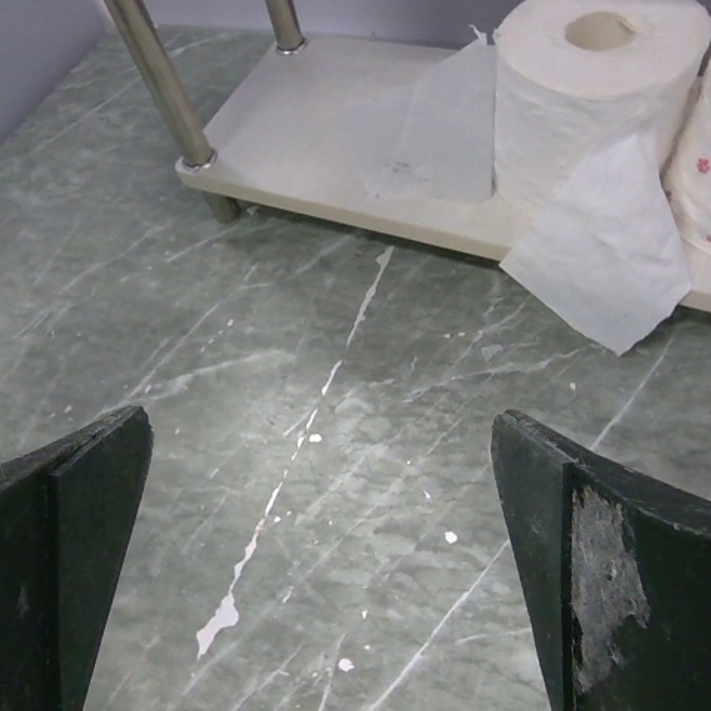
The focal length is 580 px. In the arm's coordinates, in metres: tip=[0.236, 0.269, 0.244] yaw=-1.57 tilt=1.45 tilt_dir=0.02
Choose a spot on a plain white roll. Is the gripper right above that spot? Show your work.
Plain white roll: at (590, 70)
Going straight down, the gripper lands at: (423, 588)
Offset right in the image ≈ 0.121 m
Offset up in the image ≈ 0.222 m
Image right, in the arm's axes = (cos(yaw), sin(yaw)) = (cos(-1.57), sin(-1.57)) = (0.001, -1.000)
Image up, in the arm's axes = (-sin(yaw), cos(yaw)) = (1.000, 0.001)
Move = offset right × image right + offset up × image up = 0.121 × (0.001, -1.000) + 0.222 × (1.000, 0.001) = (0.222, -0.121) m
Target = tip + move = (0.236, 0.269) + (0.222, -0.121) = (0.458, 0.148) m
Length of the move = √(0.222² + (-0.121)²) = 0.253 m
Lined up (within 0.02 m)? 0.253 ≥ 0.02, so no
